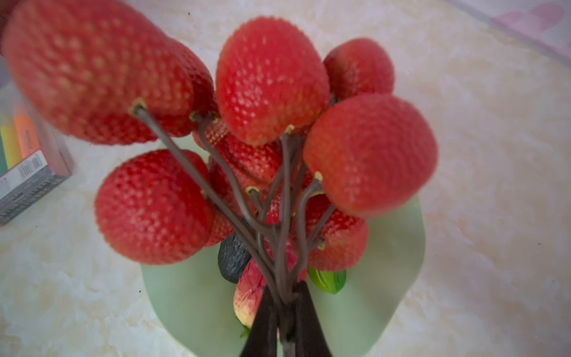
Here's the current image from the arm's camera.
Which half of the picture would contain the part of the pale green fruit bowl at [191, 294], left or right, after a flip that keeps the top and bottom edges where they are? right
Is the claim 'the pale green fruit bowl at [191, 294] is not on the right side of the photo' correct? yes
